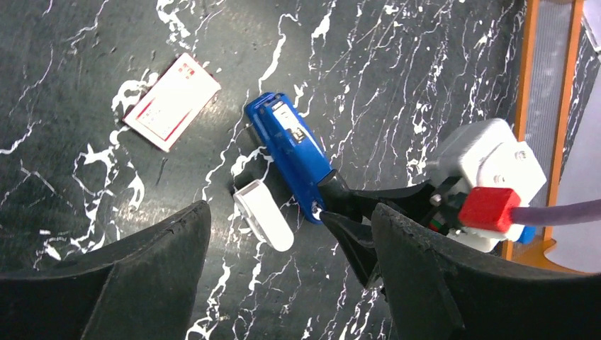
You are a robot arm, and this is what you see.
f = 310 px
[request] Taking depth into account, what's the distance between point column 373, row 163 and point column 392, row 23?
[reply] The real-world distance between point column 373, row 163 and point column 392, row 23 is approximately 16.5 cm.
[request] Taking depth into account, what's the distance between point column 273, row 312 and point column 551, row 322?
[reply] The real-world distance between point column 273, row 312 and point column 551, row 322 is approximately 32.0 cm.
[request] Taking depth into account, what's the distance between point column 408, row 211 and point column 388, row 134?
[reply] The real-world distance between point column 408, row 211 and point column 388, row 134 is approximately 16.6 cm.
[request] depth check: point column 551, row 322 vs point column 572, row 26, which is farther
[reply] Of point column 551, row 322 and point column 572, row 26, the one farther from the camera is point column 572, row 26.
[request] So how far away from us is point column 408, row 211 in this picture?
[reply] From the lens, point column 408, row 211 is about 23.7 cm away.
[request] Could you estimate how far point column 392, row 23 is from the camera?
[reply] As far as I can tell, point column 392, row 23 is 35.5 cm from the camera.
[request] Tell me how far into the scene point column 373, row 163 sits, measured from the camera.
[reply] The range from the camera to point column 373, row 163 is 37.5 cm.
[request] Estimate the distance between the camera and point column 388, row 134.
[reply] The camera is separated from point column 388, row 134 by 38.1 cm.
